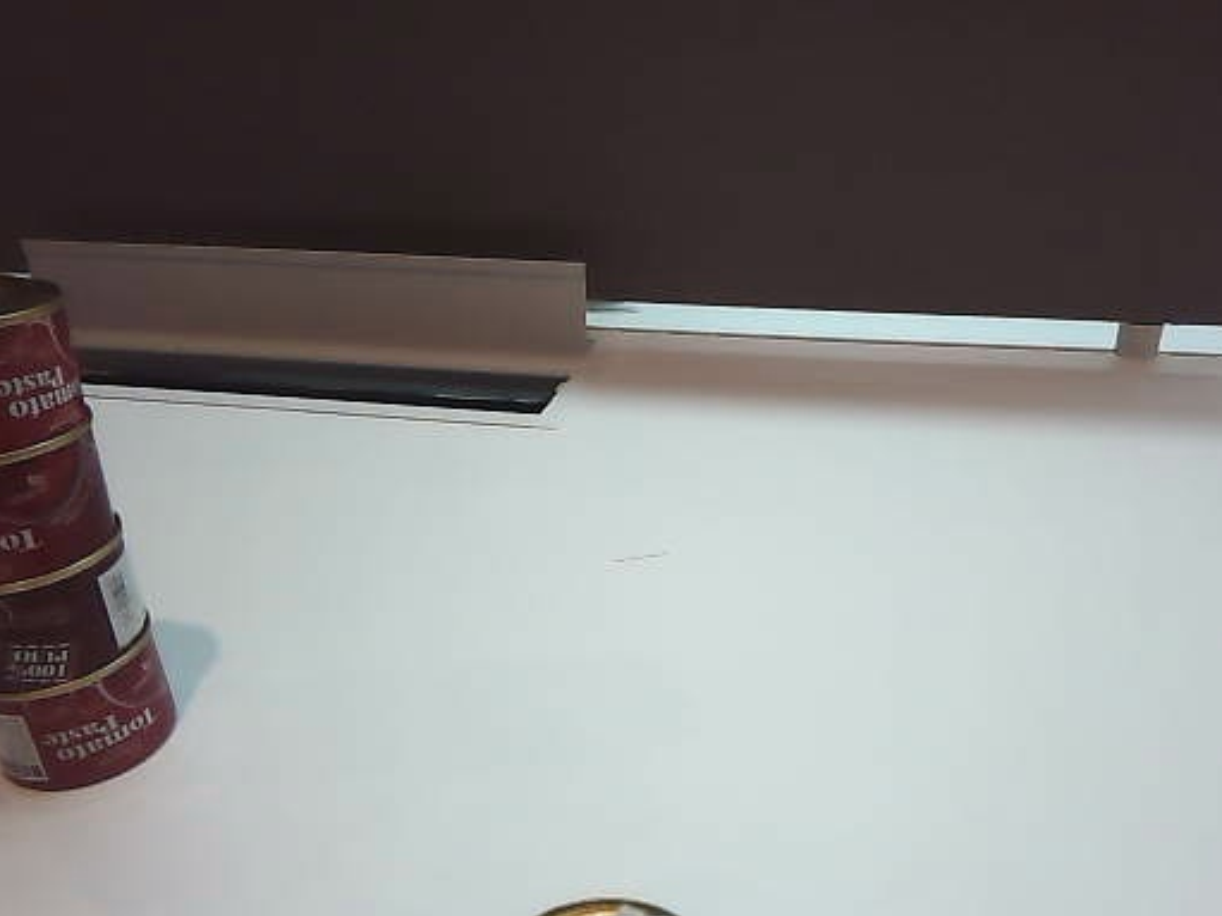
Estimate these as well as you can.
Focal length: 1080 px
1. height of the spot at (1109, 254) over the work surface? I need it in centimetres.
around 6.1 centimetres
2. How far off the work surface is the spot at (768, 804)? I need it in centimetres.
around 0.0 centimetres
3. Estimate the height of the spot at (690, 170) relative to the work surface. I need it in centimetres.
around 10.1 centimetres
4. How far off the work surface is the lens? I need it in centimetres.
around 22.6 centimetres
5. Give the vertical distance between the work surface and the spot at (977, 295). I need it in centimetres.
around 3.5 centimetres
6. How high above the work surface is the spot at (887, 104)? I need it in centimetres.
around 13.6 centimetres
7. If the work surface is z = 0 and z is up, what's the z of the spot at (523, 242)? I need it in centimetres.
around 5.7 centimetres
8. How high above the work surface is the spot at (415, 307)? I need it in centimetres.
around 2.6 centimetres
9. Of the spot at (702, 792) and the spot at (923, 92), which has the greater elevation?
the spot at (923, 92)
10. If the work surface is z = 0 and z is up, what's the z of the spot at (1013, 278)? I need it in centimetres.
around 4.6 centimetres
